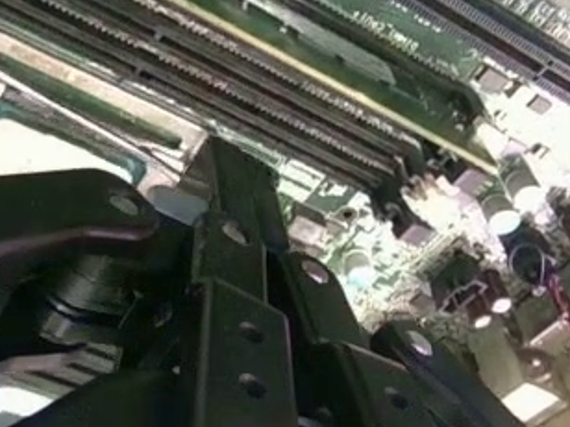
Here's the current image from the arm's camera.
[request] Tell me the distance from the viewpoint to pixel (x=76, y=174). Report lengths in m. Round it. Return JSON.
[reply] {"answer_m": 0.11}
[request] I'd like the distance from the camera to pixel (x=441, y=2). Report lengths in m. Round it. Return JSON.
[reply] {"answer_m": 0.17}
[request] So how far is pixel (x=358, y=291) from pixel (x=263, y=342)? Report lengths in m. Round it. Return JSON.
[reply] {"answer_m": 0.14}
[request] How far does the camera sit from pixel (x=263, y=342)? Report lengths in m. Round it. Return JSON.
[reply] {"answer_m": 0.09}
